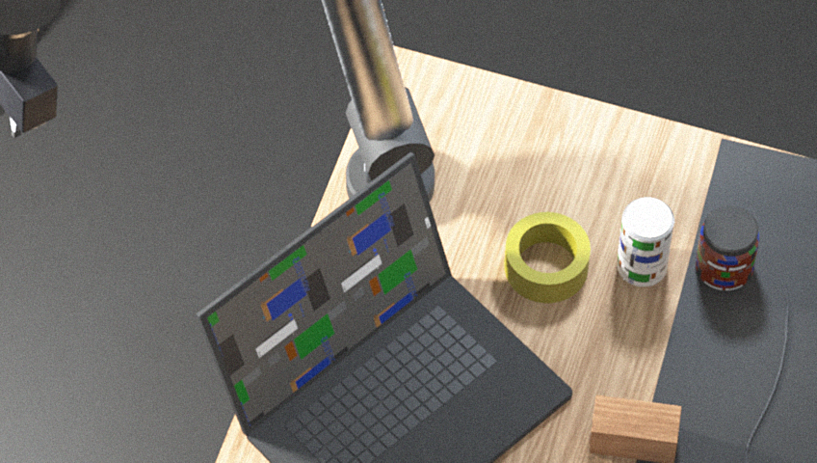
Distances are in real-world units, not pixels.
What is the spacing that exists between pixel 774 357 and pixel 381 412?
0.513 metres

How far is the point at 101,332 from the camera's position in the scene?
180.29 inches

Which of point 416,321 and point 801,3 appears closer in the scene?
point 416,321

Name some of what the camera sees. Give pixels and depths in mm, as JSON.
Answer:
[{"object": "can", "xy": [645, 241], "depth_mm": 3812}, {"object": "block", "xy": [635, 429], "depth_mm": 3735}]

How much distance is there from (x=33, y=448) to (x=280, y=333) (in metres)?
0.857

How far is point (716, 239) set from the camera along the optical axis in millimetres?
3834

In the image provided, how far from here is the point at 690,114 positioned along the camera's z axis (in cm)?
479.4

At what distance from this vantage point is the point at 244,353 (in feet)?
12.187

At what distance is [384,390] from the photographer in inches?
150.17

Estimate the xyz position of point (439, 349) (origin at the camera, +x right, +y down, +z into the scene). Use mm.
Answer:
(40, 152, 3846)

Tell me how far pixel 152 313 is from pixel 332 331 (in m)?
0.848

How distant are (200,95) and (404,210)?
3.561 feet

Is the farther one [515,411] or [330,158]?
[330,158]

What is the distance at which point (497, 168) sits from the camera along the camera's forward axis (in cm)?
400.8

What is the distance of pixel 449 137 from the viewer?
4.034 m

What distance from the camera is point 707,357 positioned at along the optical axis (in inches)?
151.78

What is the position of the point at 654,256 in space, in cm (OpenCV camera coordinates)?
(31.6, 3.2, 384.3)

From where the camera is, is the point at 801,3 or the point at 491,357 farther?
the point at 801,3
